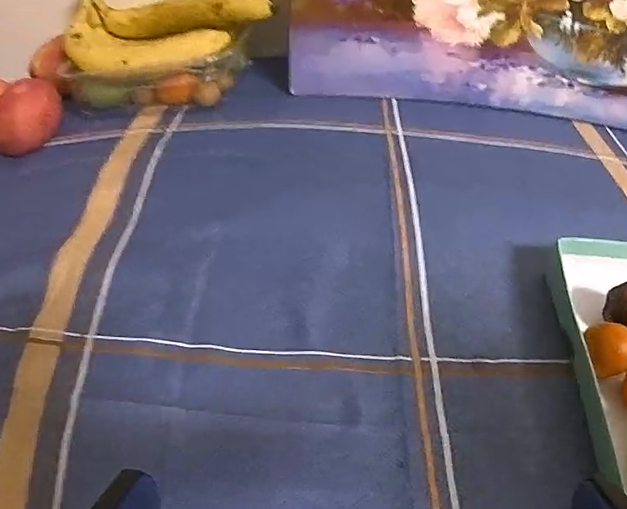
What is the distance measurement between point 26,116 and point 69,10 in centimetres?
15.7

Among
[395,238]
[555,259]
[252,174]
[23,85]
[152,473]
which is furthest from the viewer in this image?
[23,85]

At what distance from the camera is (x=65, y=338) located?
27.1 centimetres

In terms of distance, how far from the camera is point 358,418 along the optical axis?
9.37 inches

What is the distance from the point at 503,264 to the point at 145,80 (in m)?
0.355

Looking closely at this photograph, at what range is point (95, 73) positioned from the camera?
1.359ft

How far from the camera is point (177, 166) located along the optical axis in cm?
38.3

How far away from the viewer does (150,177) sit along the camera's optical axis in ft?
1.228

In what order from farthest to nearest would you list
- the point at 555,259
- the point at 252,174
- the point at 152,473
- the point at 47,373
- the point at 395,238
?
the point at 252,174 → the point at 395,238 → the point at 555,259 → the point at 47,373 → the point at 152,473

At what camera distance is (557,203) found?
354mm

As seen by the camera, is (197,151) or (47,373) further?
(197,151)

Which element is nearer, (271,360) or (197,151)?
(271,360)

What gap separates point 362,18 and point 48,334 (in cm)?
36.7

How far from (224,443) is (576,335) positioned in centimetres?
19.8

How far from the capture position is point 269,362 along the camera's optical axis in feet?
0.857

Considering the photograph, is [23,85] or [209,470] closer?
[209,470]

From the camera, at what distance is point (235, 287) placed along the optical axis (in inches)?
11.70

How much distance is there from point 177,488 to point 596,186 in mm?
387

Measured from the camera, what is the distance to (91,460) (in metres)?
0.219

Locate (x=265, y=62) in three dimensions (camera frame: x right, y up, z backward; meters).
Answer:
(-0.057, 0.217, -0.528)

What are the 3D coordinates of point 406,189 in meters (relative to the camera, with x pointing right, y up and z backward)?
(0.067, 0.049, -0.360)

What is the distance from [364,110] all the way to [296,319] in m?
0.243

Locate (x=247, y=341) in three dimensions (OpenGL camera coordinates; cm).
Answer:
(-3.7, -4.8, -27.1)
